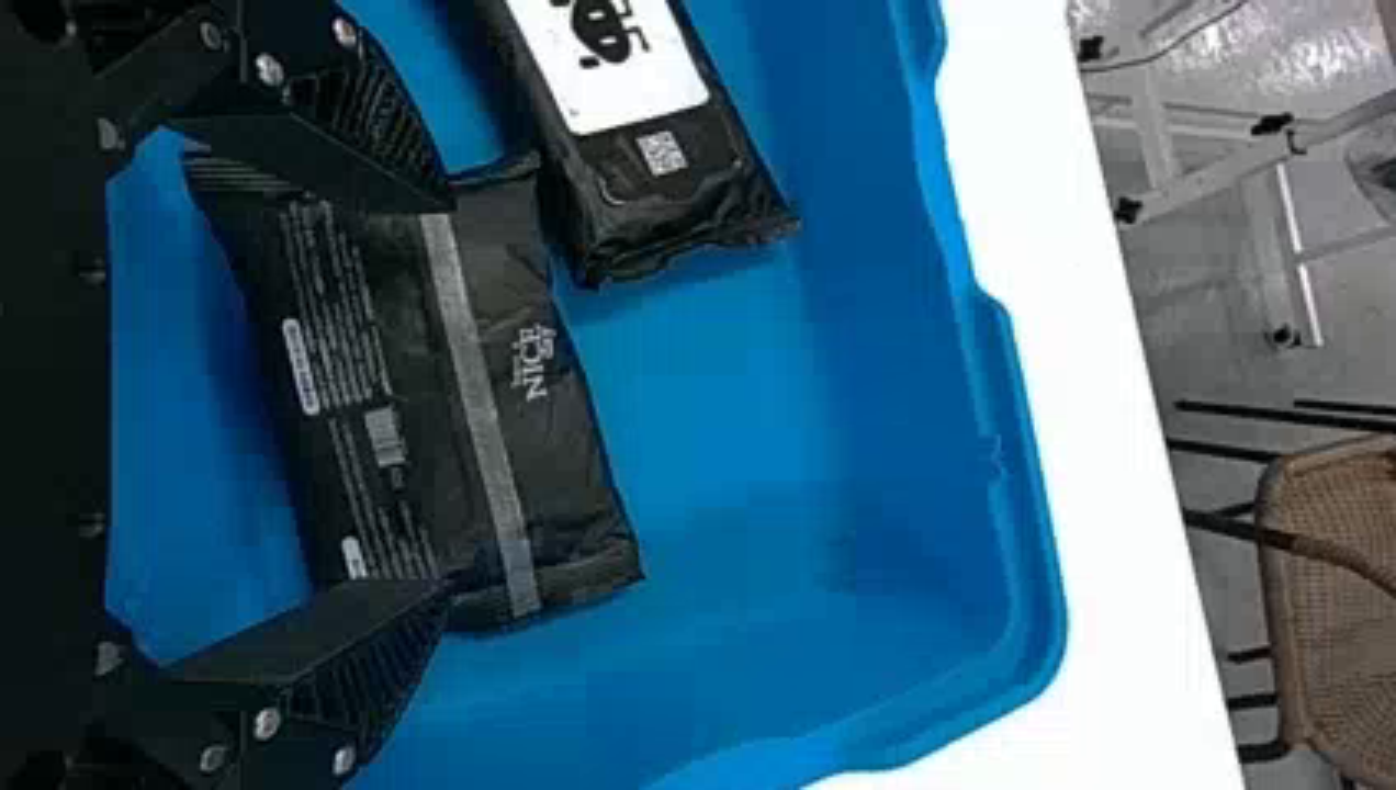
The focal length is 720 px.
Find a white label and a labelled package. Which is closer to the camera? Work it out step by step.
White label: at (607, 47), depth ≈ 23.4 cm
Labelled package: at (449, 469), depth ≈ 19.1 cm
Compare the depths: 19.1 < 23.4
Closer to the camera: labelled package
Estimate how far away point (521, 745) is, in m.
0.187
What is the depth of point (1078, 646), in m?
0.329
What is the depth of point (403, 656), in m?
0.139
